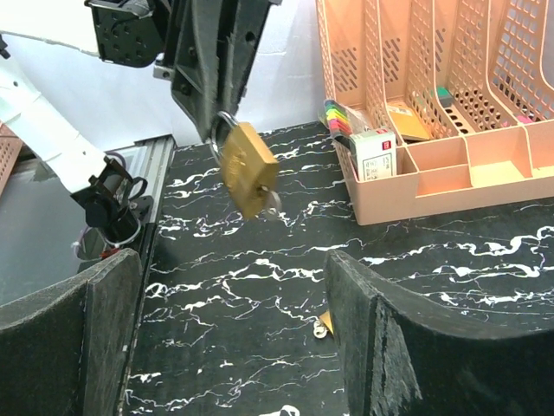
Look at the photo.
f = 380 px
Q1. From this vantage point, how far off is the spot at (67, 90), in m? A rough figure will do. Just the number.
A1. 0.78

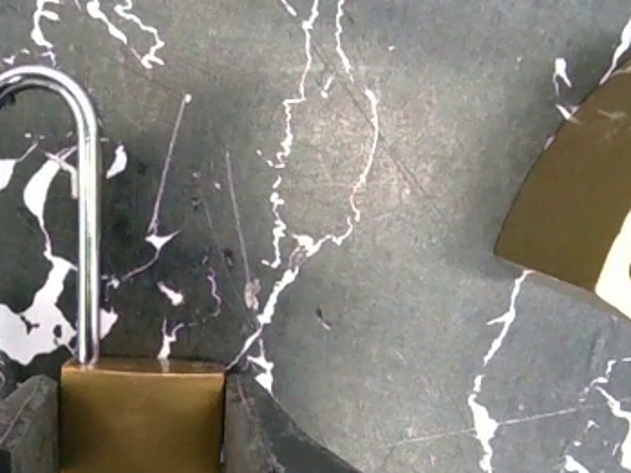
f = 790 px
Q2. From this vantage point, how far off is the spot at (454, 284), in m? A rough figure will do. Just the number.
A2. 0.15

